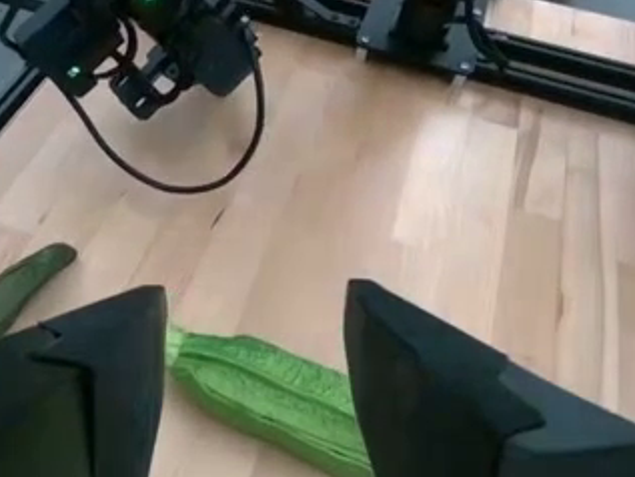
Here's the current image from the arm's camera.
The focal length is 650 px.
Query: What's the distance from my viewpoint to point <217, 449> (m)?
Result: 0.451 metres
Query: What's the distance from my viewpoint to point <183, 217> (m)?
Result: 0.571 metres
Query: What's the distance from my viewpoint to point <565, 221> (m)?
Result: 0.656 metres
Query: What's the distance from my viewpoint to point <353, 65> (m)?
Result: 0.754 metres
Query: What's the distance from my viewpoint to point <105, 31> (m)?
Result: 0.474 metres
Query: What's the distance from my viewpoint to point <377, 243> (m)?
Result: 0.596 metres
